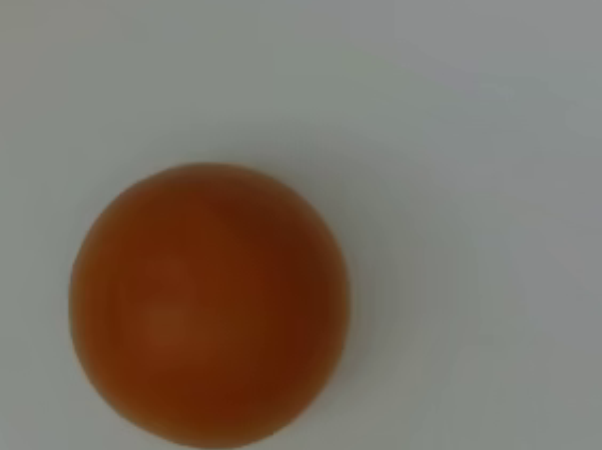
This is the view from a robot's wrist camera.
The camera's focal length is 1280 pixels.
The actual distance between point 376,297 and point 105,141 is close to 8.4 centimetres.
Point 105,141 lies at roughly 34.4 centimetres from the camera.
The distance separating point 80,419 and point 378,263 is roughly 8.8 centimetres.
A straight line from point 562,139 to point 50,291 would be 13.9 centimetres long.
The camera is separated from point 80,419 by 33.0 centimetres.
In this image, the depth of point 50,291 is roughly 33.7 centimetres.
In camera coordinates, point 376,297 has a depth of 33.4 centimetres.
